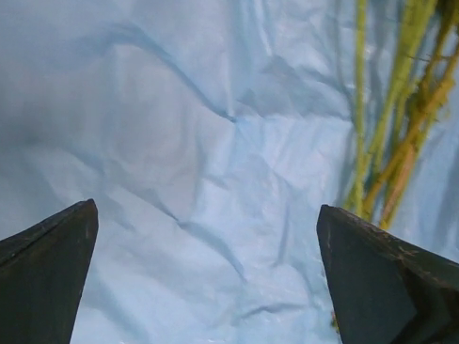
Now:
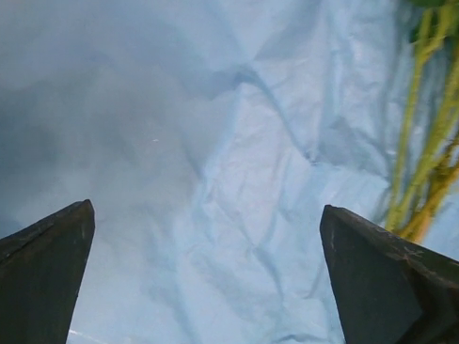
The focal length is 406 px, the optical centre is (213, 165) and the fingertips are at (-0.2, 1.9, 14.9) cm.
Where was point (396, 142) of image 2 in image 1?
[354, 73]
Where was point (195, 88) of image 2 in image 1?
[47, 65]
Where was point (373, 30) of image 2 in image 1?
out of view
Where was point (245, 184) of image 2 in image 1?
[151, 158]
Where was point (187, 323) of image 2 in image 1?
[121, 317]
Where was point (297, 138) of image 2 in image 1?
[206, 94]
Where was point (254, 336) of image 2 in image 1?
[210, 316]
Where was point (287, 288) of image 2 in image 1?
[245, 258]
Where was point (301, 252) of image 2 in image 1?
[253, 217]
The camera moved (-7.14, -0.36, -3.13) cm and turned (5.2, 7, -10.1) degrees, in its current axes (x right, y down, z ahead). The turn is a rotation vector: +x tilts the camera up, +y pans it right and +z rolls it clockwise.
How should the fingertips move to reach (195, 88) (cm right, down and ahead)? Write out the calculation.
Same point in image 1: (47, 65)
Lens distortion: small
Without the rotation = (47, 65) rotated by (-5.2, -7, 10.1) degrees = (9, 66)
Disparity in x = 9 - 195 = -186 px
Pixels from centre = 9 - 213 = -204 px
Depth = (focal length * move right - pixels from centre * move ahead) / disparity = (406 * (-7.14) - (-204) * (-3.13)) / (-186) = (-2898.84 - 638.52) / (-186) = -3537.36 / (-186) = 19.0 cm
Right of the camera = (x - centre x) * depth / focal length = (195 - 213) * 19.0 / 406 = -0.8 cm
Down from the camera = (y - centre y) * depth / focal length = (88 - 165) * 19.0 / 406 = -3.6 cm
Offset = (right, down, depth) - fingertips = (-0.8, -3.6, 19.0) - (-0.2, 1.9, 14.9) = (-0.6, -5.5, 4.1) cm
Between the fingers? no
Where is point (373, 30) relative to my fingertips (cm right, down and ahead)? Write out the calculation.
Same point in image 1: out of view, so can't triangulate
Depth: about 28.4 cm
Right of the camera: about 11.3 cm
Down from the camera: about -9.6 cm
Offset = (right, down, depth) - fingertips = (11.3, -9.6, 28.4) - (-0.2, 1.9, 14.9) = (11.5, -11.5, 13.5) cm
Between the fingers? no
